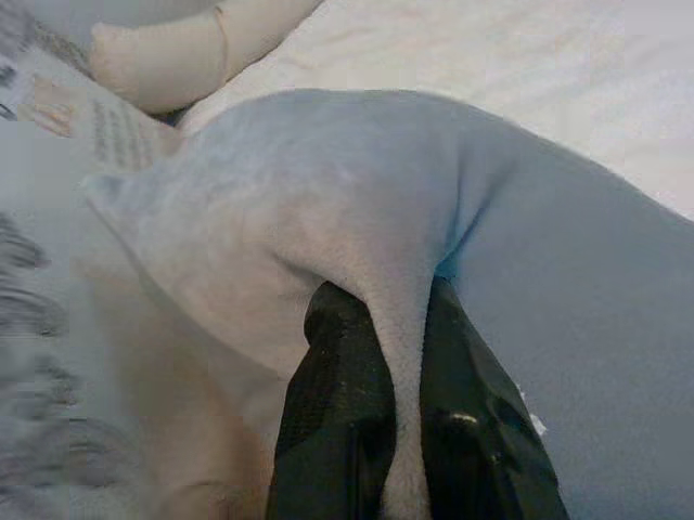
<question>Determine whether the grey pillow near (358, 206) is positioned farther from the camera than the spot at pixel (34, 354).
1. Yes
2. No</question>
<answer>2. No</answer>
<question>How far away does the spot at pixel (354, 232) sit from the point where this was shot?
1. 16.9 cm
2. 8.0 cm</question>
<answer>2. 8.0 cm</answer>
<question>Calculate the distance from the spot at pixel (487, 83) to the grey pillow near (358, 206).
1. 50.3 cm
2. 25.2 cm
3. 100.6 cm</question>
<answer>1. 50.3 cm</answer>
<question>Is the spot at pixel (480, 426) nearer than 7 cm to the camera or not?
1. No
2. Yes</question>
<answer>2. Yes</answer>
